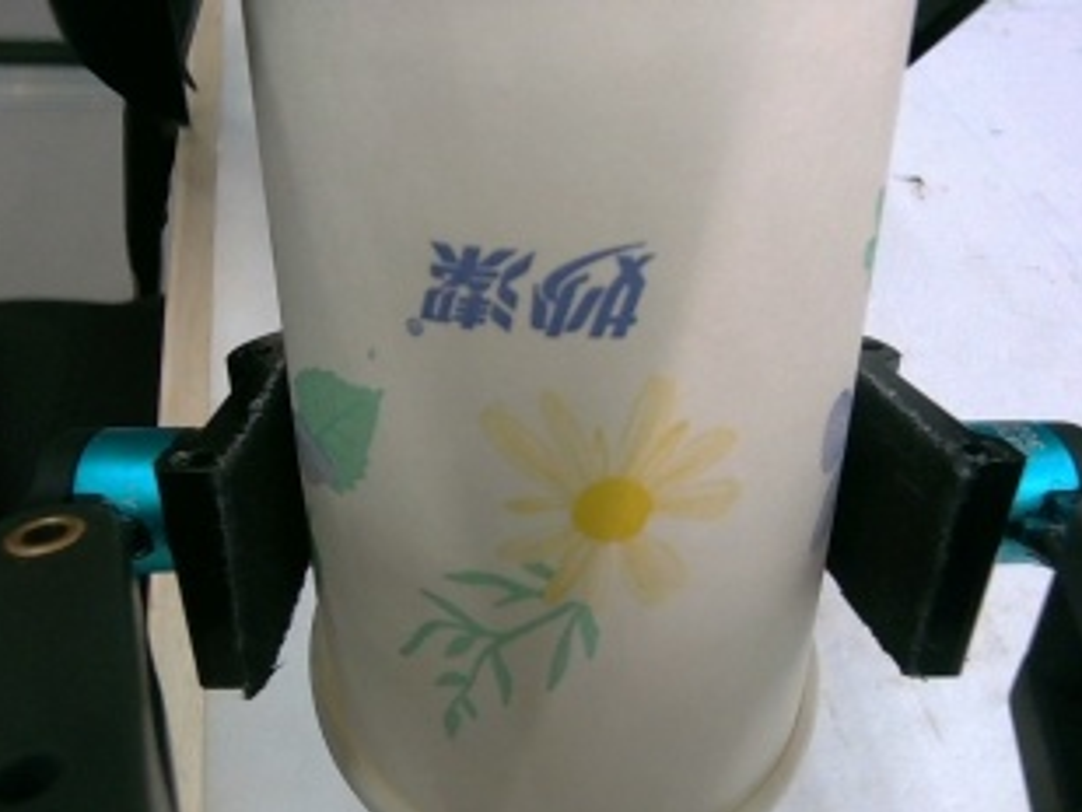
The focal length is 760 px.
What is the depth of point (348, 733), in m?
0.096
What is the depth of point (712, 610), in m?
0.080
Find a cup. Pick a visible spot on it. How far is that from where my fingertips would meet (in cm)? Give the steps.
Where the fingertips would meet: at (552, 477), depth ≈ 11.2 cm
Cup: at (576, 351), depth ≈ 6.7 cm
Ahead = object depth − fingertip depth = 6.7 − 11.2 = -4.5 cm
Right of the fingertips ≈ -0.2 cm
Down from the fingertips ≈ -1.4 cm
Distance = √(ahead² + right² + down²) = √((-4.5)² + (-0.2)² + (-1.4)²) = 4.7 cm
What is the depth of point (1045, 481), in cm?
7.6
